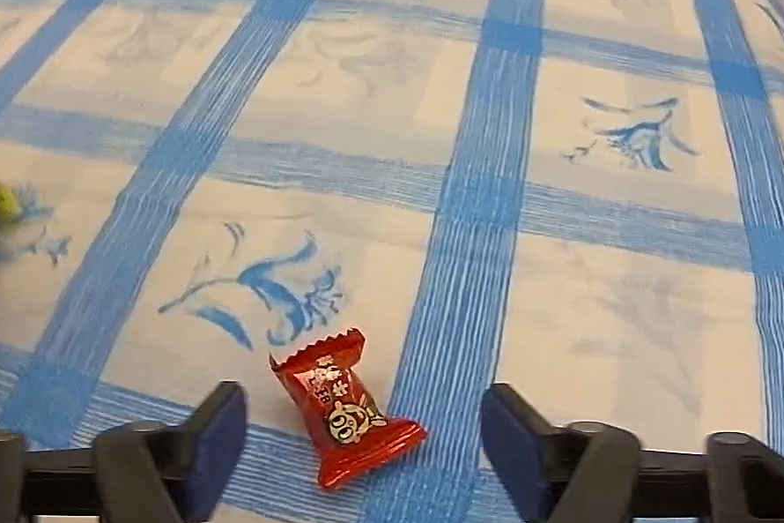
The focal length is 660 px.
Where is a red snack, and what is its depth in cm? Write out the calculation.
Location: (351, 435)
Opposite edges: (324, 339), (376, 466)
Size in the image = √((376 − 324)² + (466 − 339)²) = 137 px
Real size ≈ 3.7 cm
Distance = focal length × real size ÷ size in the image = 660 × 3.7 ÷ 137 = 17.8 cm
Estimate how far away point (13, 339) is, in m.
0.20
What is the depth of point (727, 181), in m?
0.23
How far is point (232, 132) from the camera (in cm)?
25.8
